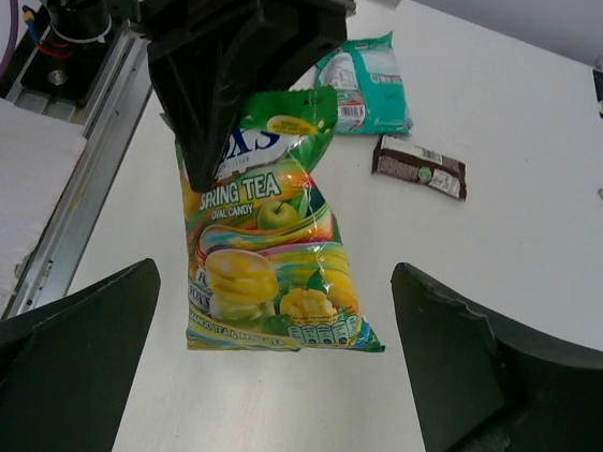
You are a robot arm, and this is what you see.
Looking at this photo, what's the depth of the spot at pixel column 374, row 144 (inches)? The depth of the spot at pixel column 374, row 144 is 21.7in.
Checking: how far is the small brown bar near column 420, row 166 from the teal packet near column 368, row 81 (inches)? distance from the small brown bar near column 420, row 166 to the teal packet near column 368, row 81 is roughly 5.1in
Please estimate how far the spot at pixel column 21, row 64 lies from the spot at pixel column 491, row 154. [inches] In the real scene, the spot at pixel column 21, row 64 and the spot at pixel column 491, row 154 are separated by 23.9in, point to point.
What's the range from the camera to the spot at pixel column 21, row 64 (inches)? Looking through the camera, the spot at pixel column 21, row 64 is about 18.2in away.
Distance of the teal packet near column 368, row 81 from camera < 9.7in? No.
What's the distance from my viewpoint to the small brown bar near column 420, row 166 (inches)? The picture puts the small brown bar near column 420, row 166 at a depth of 21.0in.
